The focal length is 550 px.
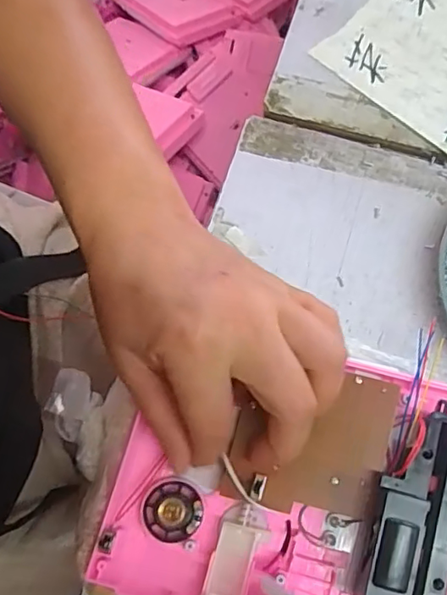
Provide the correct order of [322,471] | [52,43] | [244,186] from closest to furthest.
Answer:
[322,471]
[52,43]
[244,186]

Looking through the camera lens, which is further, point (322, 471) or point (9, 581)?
point (9, 581)

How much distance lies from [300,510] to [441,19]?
32.4 cm

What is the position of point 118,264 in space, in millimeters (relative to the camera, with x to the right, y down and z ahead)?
(-43, -12, 248)

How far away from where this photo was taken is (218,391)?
0.230 m

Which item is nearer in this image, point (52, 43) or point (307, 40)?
point (52, 43)

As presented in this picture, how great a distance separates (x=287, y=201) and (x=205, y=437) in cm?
16.8

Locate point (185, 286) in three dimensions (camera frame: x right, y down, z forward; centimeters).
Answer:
(-1.4, -0.3, 23.2)

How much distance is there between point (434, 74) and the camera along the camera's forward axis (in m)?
0.353

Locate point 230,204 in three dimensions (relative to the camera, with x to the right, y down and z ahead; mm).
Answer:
(7, -54, 348)

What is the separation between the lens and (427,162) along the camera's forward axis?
0.343 m

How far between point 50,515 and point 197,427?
192 mm

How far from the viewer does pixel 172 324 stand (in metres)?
0.220

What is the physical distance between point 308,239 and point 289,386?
0.443ft

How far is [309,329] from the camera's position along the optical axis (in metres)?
0.233

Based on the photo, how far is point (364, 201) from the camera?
0.341 meters

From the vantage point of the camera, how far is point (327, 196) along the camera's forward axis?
0.345 m

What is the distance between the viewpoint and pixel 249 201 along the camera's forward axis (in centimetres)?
34.8

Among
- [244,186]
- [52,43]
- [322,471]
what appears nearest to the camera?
[322,471]

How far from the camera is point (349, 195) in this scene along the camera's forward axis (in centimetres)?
34.4

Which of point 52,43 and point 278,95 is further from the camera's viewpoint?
point 278,95

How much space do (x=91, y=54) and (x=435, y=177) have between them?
0.677 ft
